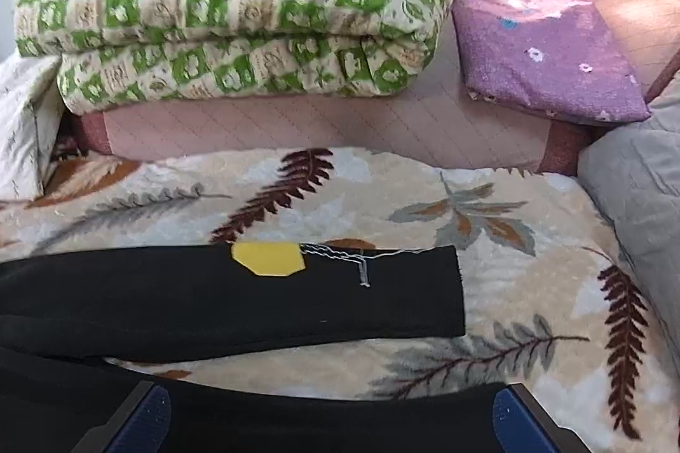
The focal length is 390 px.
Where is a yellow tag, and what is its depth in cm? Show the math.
Position in the image: (264, 258)
Edges: (233, 259), (303, 260)
Size in the image = sqrt((303 - 233)^2 + (260 - 259)^2) = 70 px
True size: about 6.4 cm
Distance from the camera = focal length * true size / size in the image = 390 * 6.4 / 70 = 35.7 cm
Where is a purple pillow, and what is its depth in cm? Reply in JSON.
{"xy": [539, 49], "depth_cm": 39.0}
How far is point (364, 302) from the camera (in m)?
0.322
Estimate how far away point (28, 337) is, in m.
0.259
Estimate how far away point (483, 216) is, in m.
0.418
